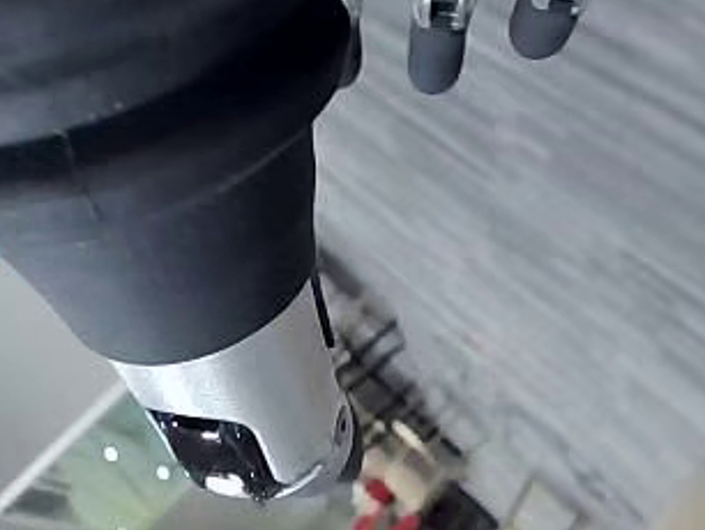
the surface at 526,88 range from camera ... 57.2in
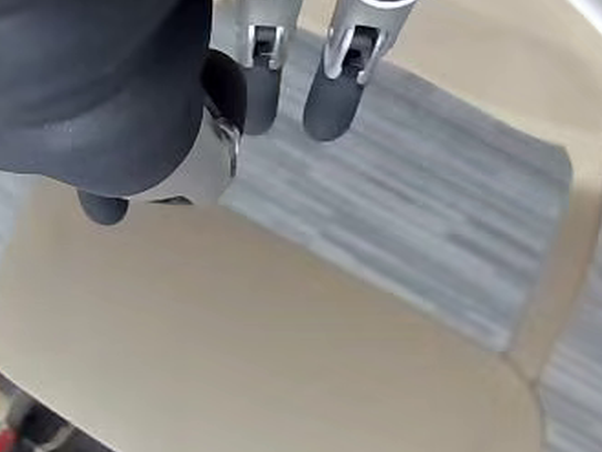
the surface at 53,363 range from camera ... 15.4in
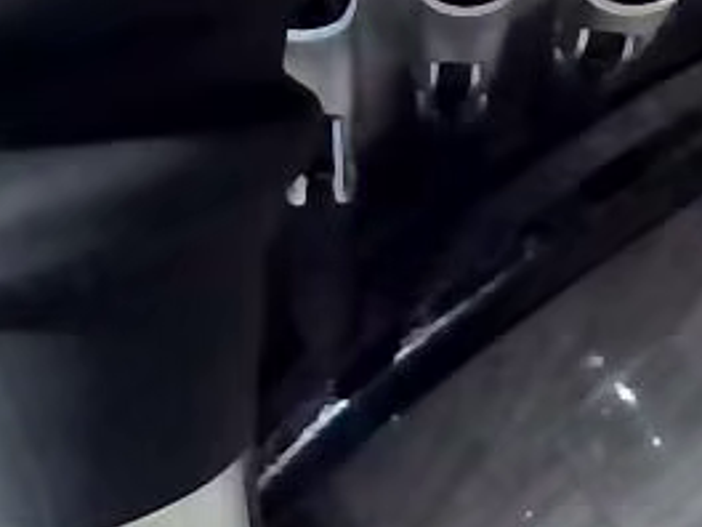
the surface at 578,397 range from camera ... 7.3in
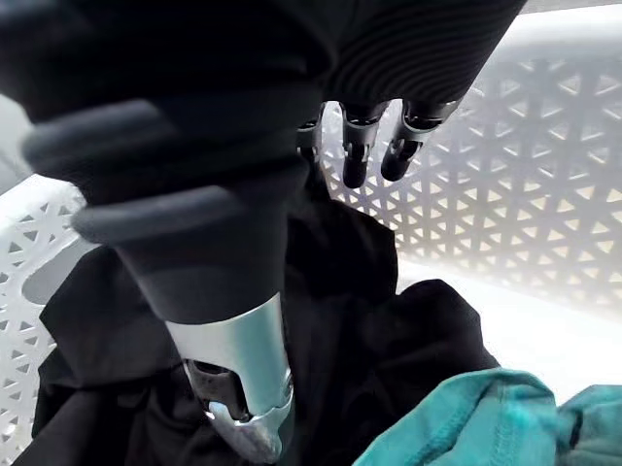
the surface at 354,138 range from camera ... 6.0in
